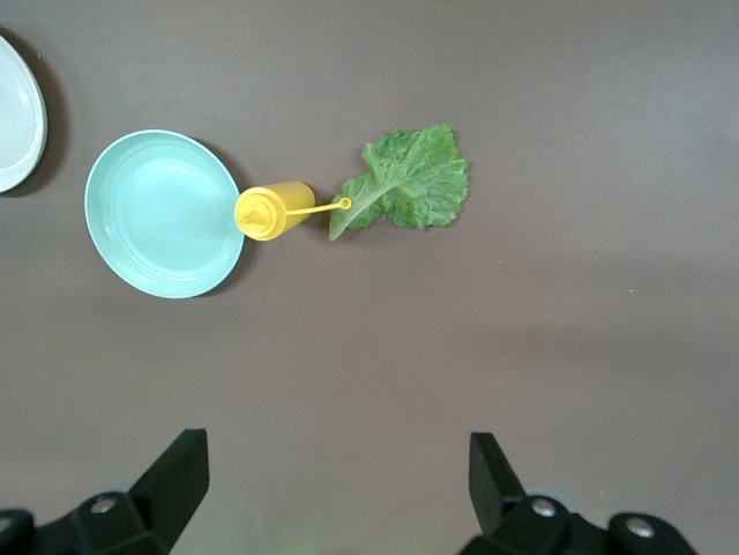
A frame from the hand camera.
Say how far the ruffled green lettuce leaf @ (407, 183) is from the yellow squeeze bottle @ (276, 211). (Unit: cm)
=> 16.8 cm
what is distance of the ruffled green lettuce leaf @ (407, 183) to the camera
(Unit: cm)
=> 49.2 cm
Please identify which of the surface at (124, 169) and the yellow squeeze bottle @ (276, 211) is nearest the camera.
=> the yellow squeeze bottle @ (276, 211)
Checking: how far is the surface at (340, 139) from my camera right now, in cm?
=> 50.7 cm
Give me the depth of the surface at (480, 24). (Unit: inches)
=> 18.2 in
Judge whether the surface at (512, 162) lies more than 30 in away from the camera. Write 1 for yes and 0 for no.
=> 0
